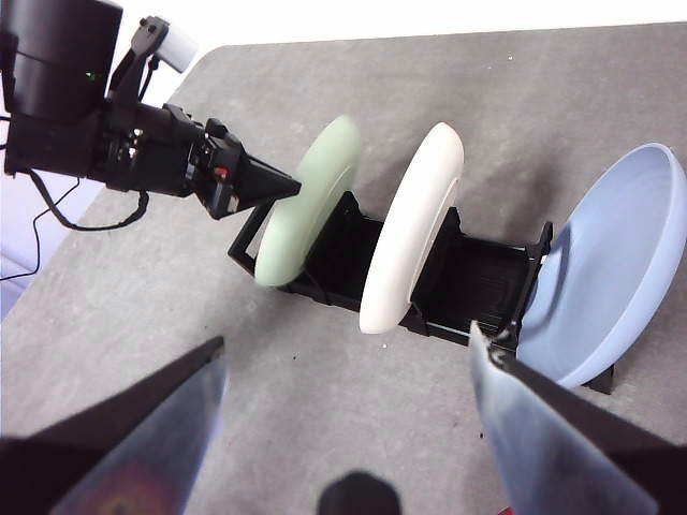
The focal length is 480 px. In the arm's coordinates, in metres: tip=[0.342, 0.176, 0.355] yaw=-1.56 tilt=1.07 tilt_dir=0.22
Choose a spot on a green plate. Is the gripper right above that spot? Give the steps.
Green plate: at (312, 204)
Spot straight below the gripper: below the picture
Offset right in the picture: about -0.102 m
Offset up in the picture: about 0.245 m
Picture right, in the arm's axes = (cos(yaw), sin(yaw)) = (cos(-1.56), sin(-1.56)) = (0.011, -1.000)
Picture up, in the arm's axes = (-sin(yaw), cos(yaw)) = (1.000, 0.011)
Move = offset right * picture right + offset up * picture up = -0.102 * (0.011, -1.000) + 0.245 * (1.000, 0.011) = (0.244, 0.105) m
New position = tip + move = (0.342, 0.176) + (0.244, 0.105) = (0.586, 0.281) m
Length of the move = sqrt(0.244^2 + 0.105^2) = 0.266 m
Lined up (within 0.02 m)? 0.266 >= 0.02, so no
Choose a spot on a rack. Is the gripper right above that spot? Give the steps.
Rack: at (472, 283)
Spot straight below the gripper: below the picture
Offset right in the picture: about 0.017 m
Offset up in the picture: about 0.216 m
Picture right, in the arm's axes = (cos(yaw), sin(yaw)) = (cos(-1.56), sin(-1.56)) = (0.011, -1.000)
Picture up, in the arm's axes = (-sin(yaw), cos(yaw)) = (1.000, 0.011)
Move = offset right * picture right + offset up * picture up = 0.017 * (0.011, -1.000) + 0.216 * (1.000, 0.011) = (0.216, -0.015) m
New position = tip + move = (0.342, 0.176) + (0.216, -0.015) = (0.558, 0.161) m
Length of the move = sqrt(0.216^2 + (-0.015)^2) = 0.217 m
Lined up (within 0.02 m)? 0.217 >= 0.02, so no
